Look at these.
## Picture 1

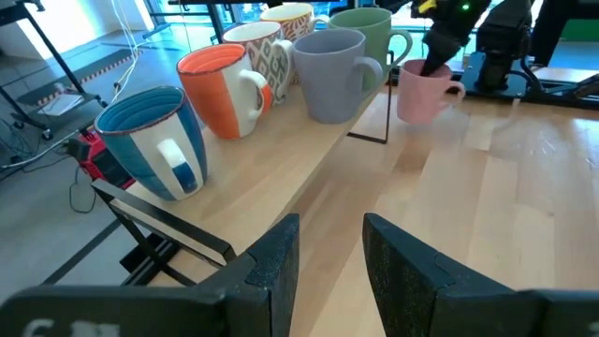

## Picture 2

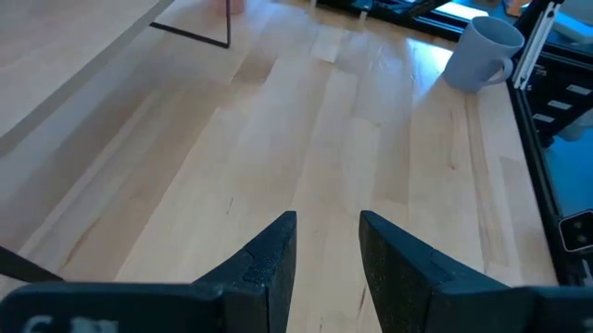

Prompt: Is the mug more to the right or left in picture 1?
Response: Left.

